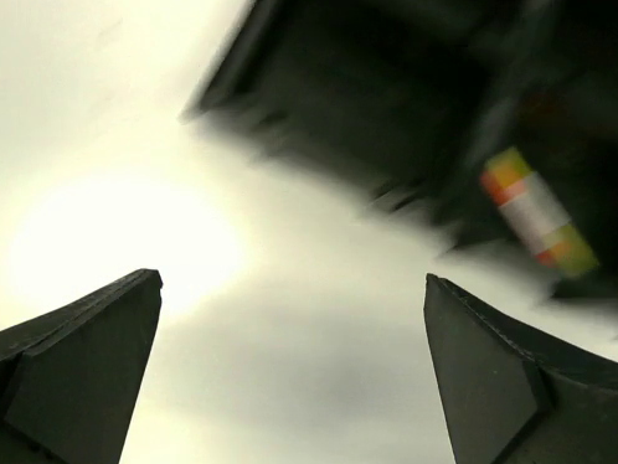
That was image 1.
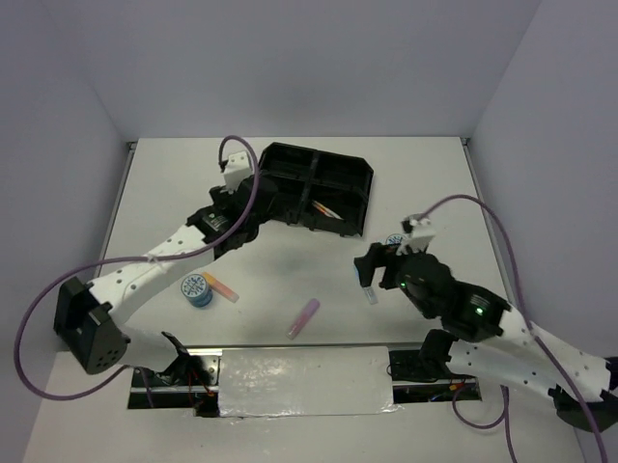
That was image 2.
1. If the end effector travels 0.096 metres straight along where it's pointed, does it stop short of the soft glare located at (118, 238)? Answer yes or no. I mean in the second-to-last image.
yes
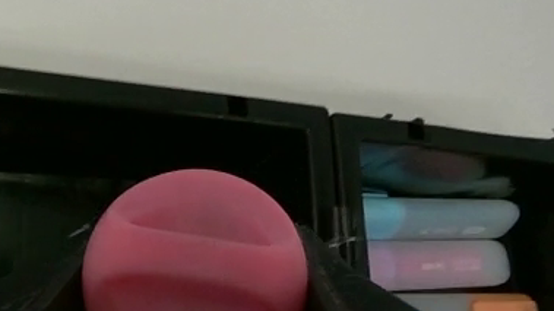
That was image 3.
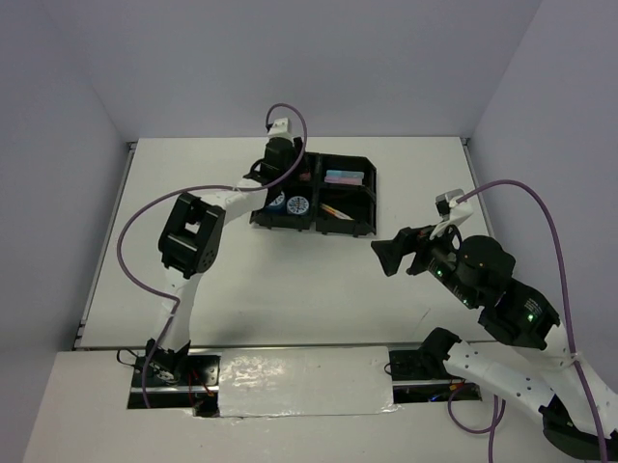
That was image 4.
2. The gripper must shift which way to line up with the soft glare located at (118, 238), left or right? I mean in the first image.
left
